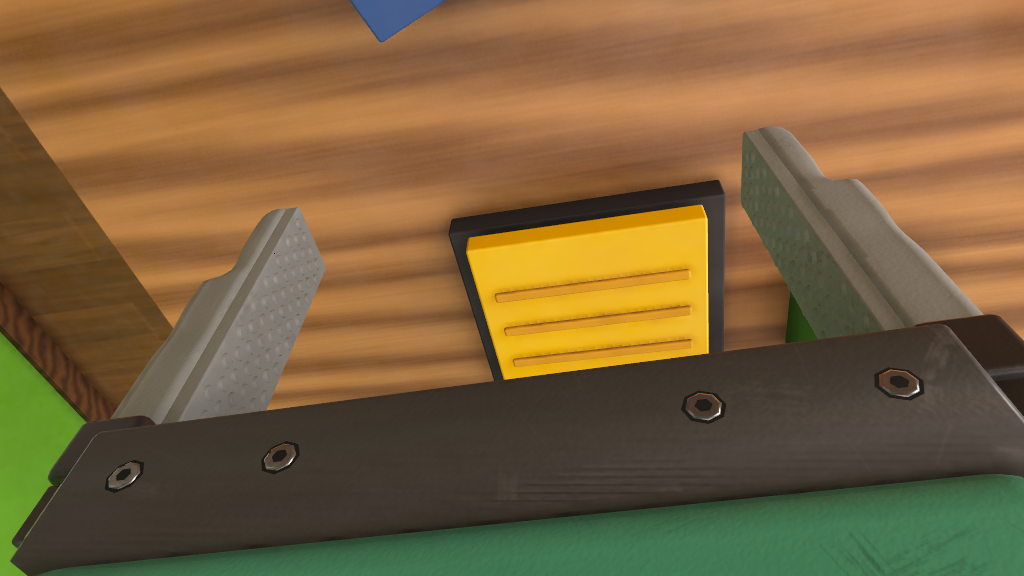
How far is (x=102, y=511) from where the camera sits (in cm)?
7.6

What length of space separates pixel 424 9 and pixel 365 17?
3.0 cm

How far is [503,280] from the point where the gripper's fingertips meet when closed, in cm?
28.1

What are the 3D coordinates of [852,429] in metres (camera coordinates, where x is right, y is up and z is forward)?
(0.035, -0.015, 0.065)

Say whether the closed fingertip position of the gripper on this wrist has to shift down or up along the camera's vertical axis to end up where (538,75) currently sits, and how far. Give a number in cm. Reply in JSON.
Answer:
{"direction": "up", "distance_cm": 11.7}

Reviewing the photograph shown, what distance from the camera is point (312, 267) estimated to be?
0.540 ft

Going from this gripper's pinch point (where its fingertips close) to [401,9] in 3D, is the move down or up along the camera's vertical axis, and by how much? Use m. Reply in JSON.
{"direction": "up", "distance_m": 0.115}

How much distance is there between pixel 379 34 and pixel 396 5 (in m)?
0.017

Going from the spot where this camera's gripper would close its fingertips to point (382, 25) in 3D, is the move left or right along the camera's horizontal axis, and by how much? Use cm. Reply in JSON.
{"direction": "left", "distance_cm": 6.6}

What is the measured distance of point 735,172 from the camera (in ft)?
1.488

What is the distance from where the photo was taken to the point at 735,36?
39.5cm

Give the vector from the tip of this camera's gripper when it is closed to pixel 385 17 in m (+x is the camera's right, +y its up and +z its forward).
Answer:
(-0.064, 0.113, 0.152)

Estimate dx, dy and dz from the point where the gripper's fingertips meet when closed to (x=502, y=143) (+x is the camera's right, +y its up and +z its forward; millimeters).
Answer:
(-8, 80, 283)

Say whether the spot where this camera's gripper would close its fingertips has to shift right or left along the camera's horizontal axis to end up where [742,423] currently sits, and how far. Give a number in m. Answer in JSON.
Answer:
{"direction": "right", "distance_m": 0.023}

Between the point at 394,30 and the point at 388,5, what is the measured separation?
0.039 ft

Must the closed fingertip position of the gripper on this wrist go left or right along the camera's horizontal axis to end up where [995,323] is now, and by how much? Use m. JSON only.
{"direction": "right", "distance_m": 0.065}

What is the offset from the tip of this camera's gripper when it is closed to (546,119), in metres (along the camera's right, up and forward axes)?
(0.022, 0.093, 0.271)

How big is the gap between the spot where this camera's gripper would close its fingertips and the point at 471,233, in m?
0.308

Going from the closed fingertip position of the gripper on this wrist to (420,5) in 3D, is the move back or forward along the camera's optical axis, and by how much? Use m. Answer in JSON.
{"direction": "forward", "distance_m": 0.148}

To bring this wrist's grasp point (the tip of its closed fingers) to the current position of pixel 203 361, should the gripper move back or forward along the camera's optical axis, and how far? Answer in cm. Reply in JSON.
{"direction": "back", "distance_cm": 4.5}
